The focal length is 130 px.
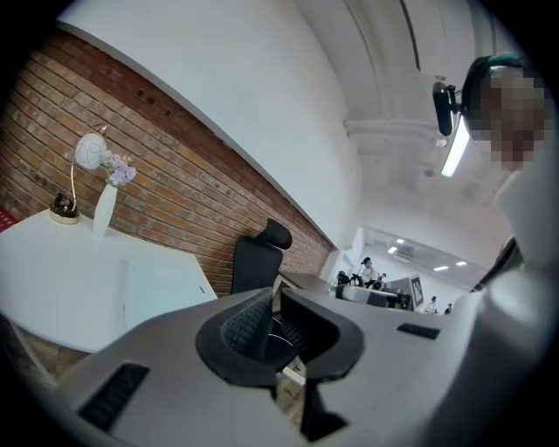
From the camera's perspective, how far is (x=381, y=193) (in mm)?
2605

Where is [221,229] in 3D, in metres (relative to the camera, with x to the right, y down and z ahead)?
(-0.396, 0.041, 0.852)

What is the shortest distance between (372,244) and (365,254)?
2.009ft

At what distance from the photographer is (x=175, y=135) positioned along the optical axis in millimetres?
502

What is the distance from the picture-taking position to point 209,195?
73.6cm

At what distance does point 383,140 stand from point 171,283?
290.0cm

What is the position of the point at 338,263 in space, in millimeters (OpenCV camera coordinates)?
(1266, 869, 2662)

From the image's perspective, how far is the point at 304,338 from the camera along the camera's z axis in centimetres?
7.6

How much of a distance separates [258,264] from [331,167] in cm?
134.4

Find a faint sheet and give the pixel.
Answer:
(161, 287)

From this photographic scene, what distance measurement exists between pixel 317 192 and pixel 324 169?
0.27m

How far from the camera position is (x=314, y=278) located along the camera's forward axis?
1948 mm

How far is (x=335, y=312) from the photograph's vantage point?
2.60 inches

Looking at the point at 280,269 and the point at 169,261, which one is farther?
the point at 280,269

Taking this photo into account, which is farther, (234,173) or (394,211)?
(394,211)

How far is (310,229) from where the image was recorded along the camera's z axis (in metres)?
1.74

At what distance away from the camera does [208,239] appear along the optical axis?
0.80 metres
